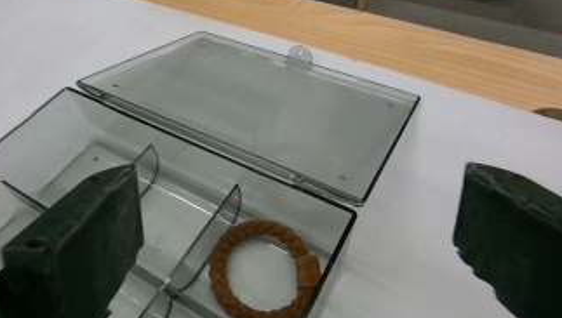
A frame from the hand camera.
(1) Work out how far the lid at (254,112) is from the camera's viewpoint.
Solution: 25.3cm
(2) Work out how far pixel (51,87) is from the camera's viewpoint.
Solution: 28.2cm
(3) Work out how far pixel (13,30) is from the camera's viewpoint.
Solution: 33.4cm
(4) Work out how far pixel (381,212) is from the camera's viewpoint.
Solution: 20.6cm
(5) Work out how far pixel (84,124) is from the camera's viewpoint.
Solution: 23.0cm
